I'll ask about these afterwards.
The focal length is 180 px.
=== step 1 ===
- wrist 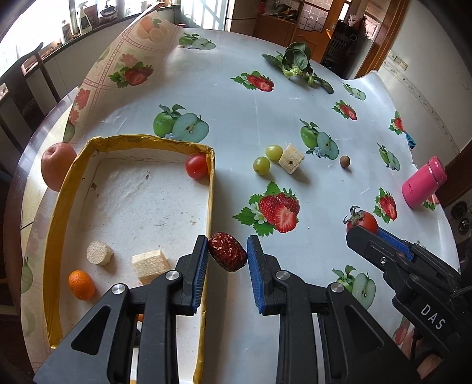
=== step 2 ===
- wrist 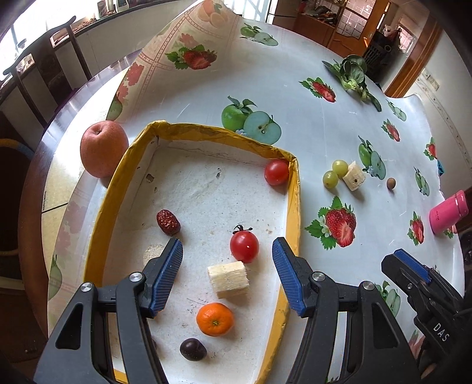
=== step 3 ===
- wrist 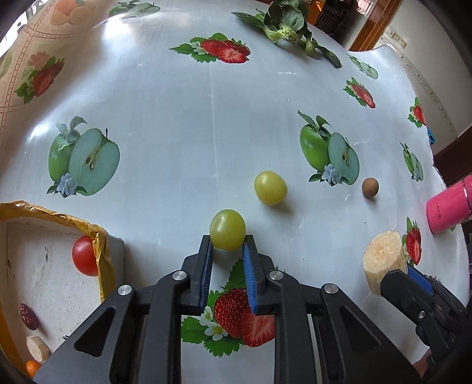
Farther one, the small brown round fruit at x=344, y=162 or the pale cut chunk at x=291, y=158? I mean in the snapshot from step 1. It would be the small brown round fruit.
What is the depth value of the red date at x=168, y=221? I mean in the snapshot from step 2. The depth is 7.0 in.
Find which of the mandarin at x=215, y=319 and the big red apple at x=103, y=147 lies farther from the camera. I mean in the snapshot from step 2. My answer is the big red apple.
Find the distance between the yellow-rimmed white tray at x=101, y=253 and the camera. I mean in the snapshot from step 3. 3.1 in from the camera.
